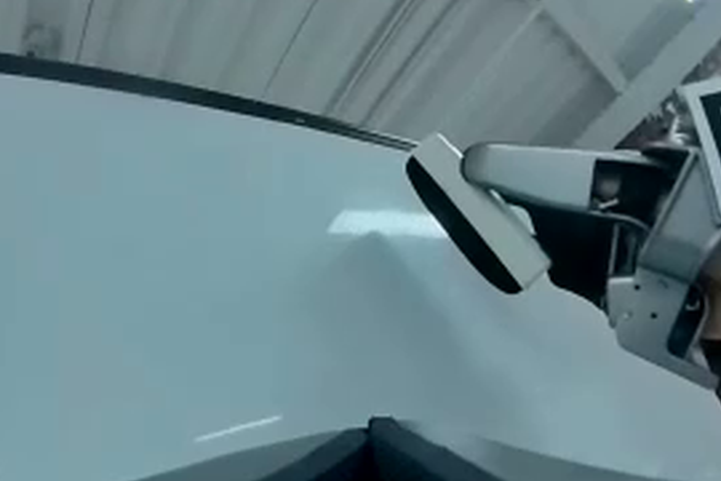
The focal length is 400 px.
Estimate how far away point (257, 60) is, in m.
1.453
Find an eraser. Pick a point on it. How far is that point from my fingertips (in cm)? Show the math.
Where the fingertips would meet: pixel (387, 417), depth ≈ 11.0 cm
Eraser: pixel (479, 220), depth ≈ 23.1 cm
Ahead = object depth − fingertip depth = 23.1 − 11.0 = 12.1 cm
Right of the fingertips ≈ 6.3 cm
Down from the fingertips ≈ -6.1 cm
Total distance = √(ahead² + right² + down²) = √(12.1² + 6.3² + (-6.1)²) = 14.9 cm
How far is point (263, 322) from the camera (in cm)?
18.1
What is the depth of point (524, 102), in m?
2.274
